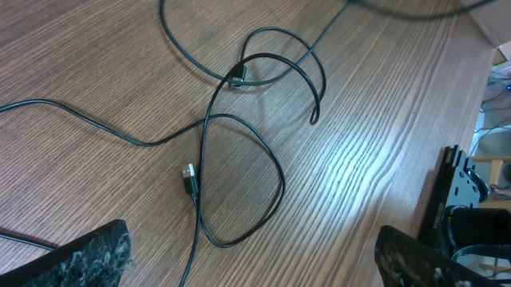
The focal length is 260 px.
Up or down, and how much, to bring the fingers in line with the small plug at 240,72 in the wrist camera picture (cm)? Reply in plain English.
The vertical component of the small plug at 240,72's offset from the gripper axis, in the wrist image, is 1.4 cm up.

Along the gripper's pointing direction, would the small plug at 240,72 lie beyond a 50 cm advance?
no

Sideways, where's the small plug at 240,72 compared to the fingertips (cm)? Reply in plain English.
The lateral move that lines the hand up with the small plug at 240,72 is 1.8 cm to the left.

